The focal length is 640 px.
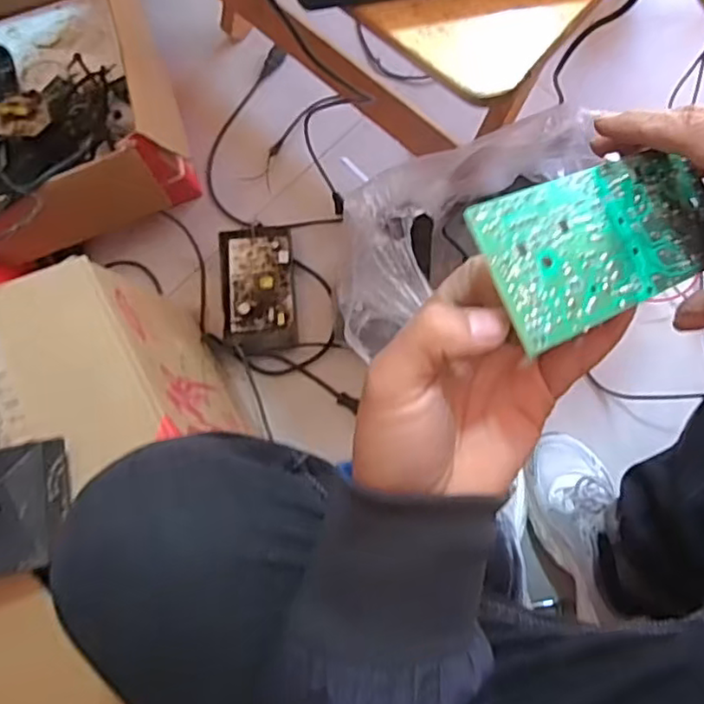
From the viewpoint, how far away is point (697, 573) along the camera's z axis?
0.56m

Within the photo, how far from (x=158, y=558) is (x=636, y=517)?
0.45 meters

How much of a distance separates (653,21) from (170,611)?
99.6 cm

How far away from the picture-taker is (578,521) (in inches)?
27.28

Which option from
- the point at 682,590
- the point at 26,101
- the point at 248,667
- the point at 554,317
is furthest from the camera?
the point at 26,101

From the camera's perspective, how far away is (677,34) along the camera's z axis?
0.87m

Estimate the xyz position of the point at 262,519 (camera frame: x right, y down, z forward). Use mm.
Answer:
(-41, 82, 360)

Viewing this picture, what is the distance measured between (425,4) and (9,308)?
17.76 inches

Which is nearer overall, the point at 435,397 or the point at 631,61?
the point at 435,397

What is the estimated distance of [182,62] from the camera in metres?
1.09

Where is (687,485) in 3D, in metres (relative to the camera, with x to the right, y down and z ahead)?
(0.312, 0.123, 0.577)

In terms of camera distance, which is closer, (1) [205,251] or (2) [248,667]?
(2) [248,667]

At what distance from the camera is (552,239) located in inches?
10.49

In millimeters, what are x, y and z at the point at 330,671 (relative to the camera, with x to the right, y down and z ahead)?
(-5, 128, 295)

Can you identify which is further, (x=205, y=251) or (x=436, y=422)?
(x=205, y=251)

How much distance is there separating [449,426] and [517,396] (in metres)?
0.04

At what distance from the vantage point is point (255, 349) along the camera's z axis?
89.0 centimetres

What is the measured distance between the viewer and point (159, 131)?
0.80m

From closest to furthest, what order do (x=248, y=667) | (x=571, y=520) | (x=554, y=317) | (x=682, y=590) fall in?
(x=554, y=317)
(x=248, y=667)
(x=682, y=590)
(x=571, y=520)

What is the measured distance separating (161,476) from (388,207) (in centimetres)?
38.3

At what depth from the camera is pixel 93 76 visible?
2.899ft

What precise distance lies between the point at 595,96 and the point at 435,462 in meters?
0.89

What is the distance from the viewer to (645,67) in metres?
0.92
